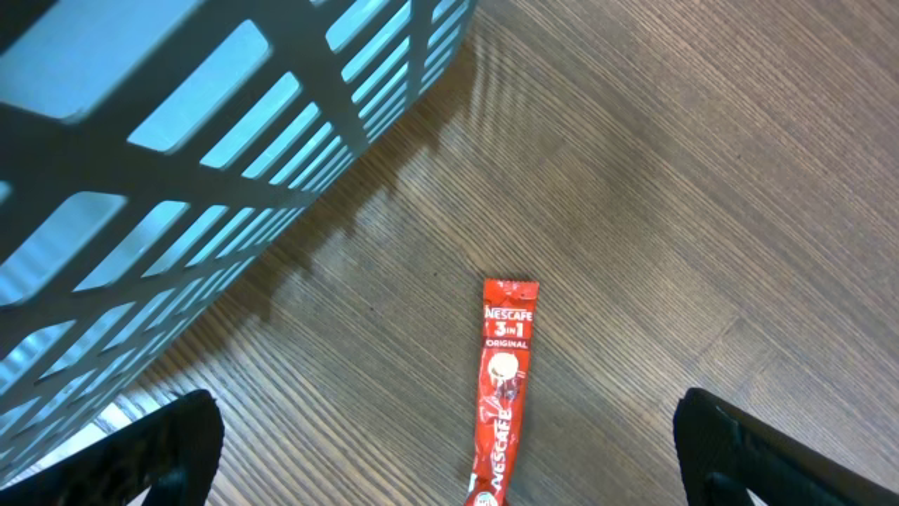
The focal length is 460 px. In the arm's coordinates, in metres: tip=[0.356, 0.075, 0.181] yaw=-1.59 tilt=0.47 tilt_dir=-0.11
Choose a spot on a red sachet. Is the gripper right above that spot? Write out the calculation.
Red sachet: pixel (510, 295)
Where the gripper would land: (434, 309)
Error right in the picture ≈ 0.047 m
Error up in the picture ≈ 0.010 m
Picture right, in the arm's axes = (cos(yaw), sin(yaw)) = (cos(-1.59), sin(-1.59)) = (-0.019, -1.000)
Picture up, in the arm's axes = (-sin(yaw), cos(yaw)) = (1.000, -0.019)
Move = error right · picture right + error up · picture up = 0.047 · (-0.019, -1.000) + 0.010 · (1.000, -0.019) = (0.009, -0.047) m
New position = tip + move = (0.356, 0.075) + (0.009, -0.047) = (0.365, 0.028) m
Distance to move = √(0.009² + (-0.047)²) = 0.048 m
Lined up (within 0.02 m)? 0.048 ≥ 0.02, so no
